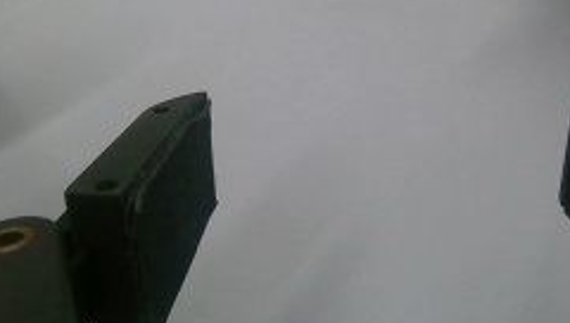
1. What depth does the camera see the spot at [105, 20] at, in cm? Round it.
Around 24 centimetres.
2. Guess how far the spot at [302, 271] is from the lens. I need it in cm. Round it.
Around 18 centimetres.
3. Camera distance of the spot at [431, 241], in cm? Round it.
Around 20 centimetres.
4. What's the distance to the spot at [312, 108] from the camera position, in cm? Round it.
Around 23 centimetres.
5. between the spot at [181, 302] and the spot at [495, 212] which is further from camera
The spot at [495, 212].
